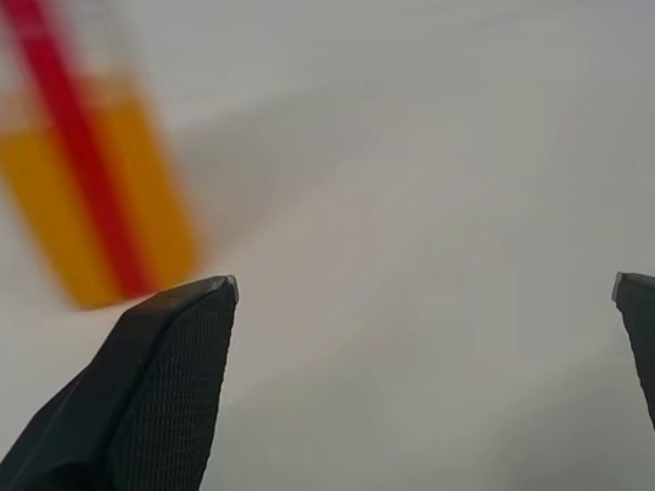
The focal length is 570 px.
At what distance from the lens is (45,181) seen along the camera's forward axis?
154 millimetres

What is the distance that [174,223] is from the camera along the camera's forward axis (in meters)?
0.176

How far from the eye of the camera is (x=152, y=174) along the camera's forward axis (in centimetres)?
16.5

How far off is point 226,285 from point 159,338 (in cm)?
2.6

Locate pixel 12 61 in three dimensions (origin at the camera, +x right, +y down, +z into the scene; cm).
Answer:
(-7.2, -4.2, 13.7)

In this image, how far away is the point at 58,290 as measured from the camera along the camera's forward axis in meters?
0.181

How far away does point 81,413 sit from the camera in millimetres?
64

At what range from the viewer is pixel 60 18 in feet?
0.450

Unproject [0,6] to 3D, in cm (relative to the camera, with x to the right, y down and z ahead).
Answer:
(-7.1, -5.2, 13.0)

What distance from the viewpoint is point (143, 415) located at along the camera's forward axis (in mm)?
67

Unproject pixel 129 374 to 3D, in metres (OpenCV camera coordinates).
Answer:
(-0.022, 0.015, 0.068)

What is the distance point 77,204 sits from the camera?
0.520 feet

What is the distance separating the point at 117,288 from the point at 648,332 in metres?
0.144

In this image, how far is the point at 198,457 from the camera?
0.082 m
